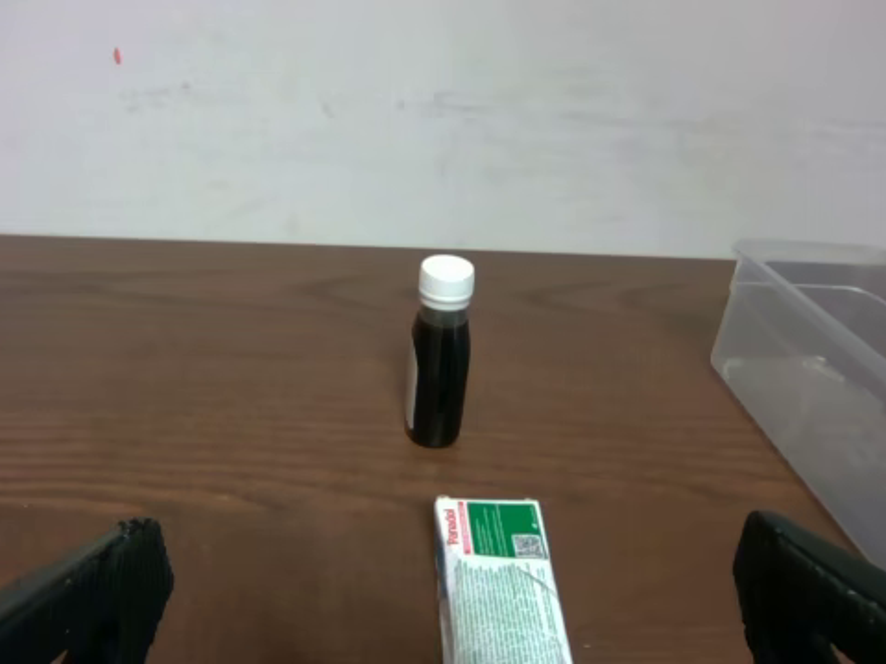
Along the gripper's pointing direction, how far is the fingertip plane from the container at column 870, row 358?
(A) 7 centimeters
(B) 20 centimeters
(C) 12 centimeters
-> B
Does aligning the hand with the container at column 870, row 358 involve moving right?
(A) No
(B) Yes
-> B
